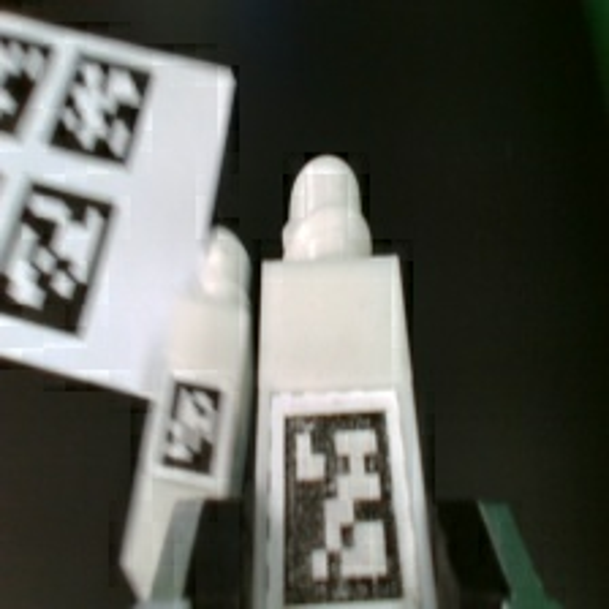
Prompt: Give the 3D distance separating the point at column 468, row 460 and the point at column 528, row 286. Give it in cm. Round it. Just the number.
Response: 7

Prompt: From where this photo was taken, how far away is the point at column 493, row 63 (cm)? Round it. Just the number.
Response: 29

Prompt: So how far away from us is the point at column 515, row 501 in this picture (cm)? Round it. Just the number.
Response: 19

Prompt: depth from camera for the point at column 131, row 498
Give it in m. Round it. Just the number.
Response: 0.17

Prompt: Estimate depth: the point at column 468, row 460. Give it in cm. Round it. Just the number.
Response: 19

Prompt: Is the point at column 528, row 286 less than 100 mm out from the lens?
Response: no

